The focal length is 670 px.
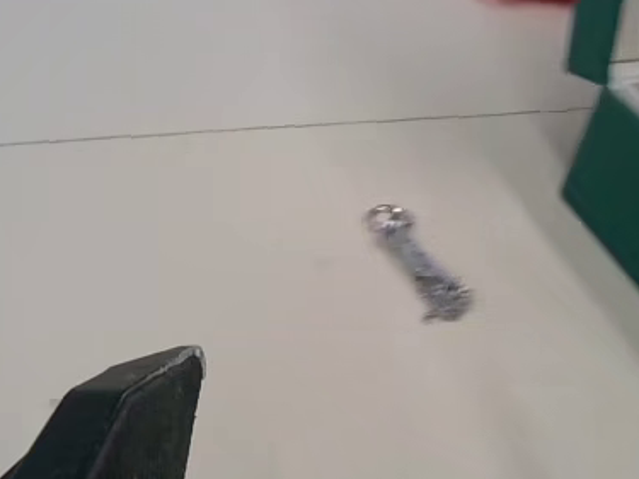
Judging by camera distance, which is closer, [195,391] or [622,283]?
[195,391]

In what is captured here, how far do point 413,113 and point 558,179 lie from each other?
0.270 feet

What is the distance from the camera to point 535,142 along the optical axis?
1.129 ft

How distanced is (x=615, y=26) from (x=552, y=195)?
7.9 cm

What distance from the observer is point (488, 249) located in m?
0.279

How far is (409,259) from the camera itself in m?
0.270

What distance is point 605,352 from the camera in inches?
9.54

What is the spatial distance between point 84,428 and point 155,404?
0.013 meters

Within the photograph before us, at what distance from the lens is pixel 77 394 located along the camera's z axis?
0.077 m

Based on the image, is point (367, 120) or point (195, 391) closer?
point (195, 391)

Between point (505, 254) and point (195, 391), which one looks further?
point (505, 254)

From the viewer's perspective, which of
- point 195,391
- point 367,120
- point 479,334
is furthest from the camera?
point 367,120

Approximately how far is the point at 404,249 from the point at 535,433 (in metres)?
0.093

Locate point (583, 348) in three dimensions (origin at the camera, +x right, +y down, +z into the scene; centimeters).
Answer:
(9.8, 4.0, 24.2)

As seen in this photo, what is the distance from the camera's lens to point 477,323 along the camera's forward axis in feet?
0.810

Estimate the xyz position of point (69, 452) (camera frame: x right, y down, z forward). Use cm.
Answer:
(-2.4, 2.1, 6.7)

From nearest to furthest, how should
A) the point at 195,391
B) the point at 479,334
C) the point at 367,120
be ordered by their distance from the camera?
the point at 195,391
the point at 479,334
the point at 367,120

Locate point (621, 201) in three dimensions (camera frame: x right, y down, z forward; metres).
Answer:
(0.126, -0.016, 0.274)

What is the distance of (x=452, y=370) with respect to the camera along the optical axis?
229mm

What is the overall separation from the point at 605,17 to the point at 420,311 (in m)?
0.138

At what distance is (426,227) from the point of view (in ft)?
0.938

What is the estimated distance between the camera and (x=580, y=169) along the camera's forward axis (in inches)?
11.66
